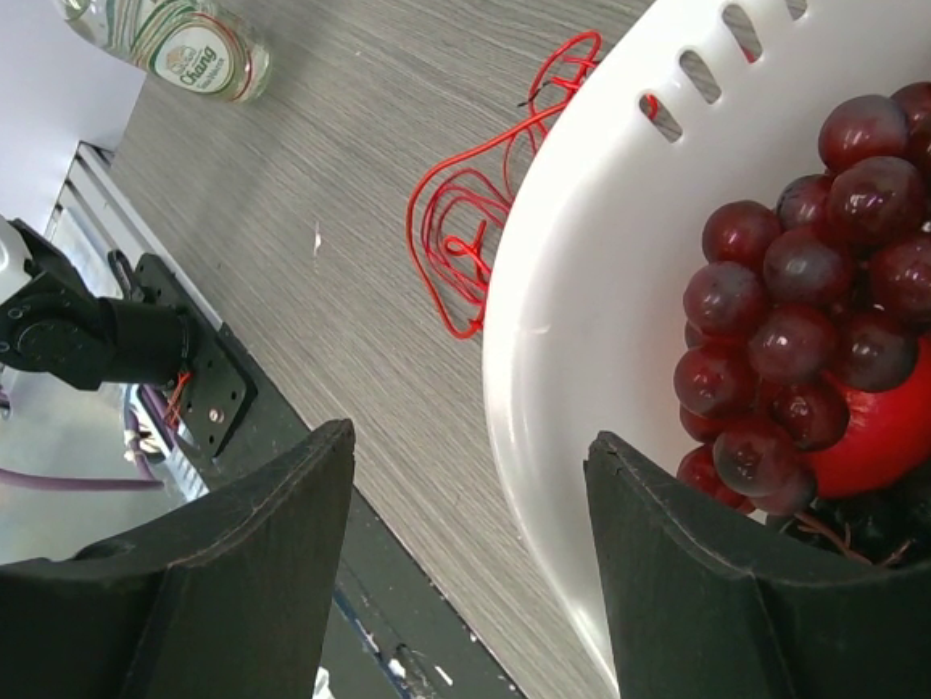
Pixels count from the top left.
<question>What forward advance puts the fingertips level with the small bottle at (157, 24) in m?</question>
<answer>about 0.34 meters</answer>
<question>How far should I advance the hand so its fingertips are level with the white basket at (599, 252) in m?</question>
<answer>about 0.04 meters</answer>
<question>Where does the white basket at (599, 252) sit, left or right, with respect to the gripper?</question>
<answer>right</answer>
